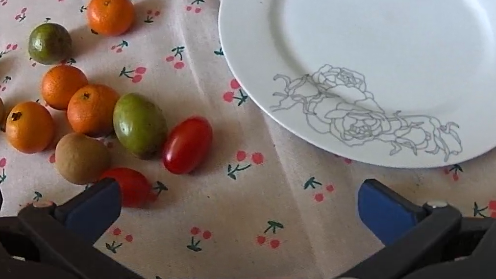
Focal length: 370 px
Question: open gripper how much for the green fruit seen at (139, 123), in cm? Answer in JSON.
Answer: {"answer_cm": 2.6}

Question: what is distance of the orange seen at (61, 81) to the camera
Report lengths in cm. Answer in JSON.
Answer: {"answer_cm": 19.4}

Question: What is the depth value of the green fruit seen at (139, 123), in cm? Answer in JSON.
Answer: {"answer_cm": 17.2}

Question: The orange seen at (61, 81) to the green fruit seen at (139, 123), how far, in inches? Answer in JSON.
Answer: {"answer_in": 2.5}

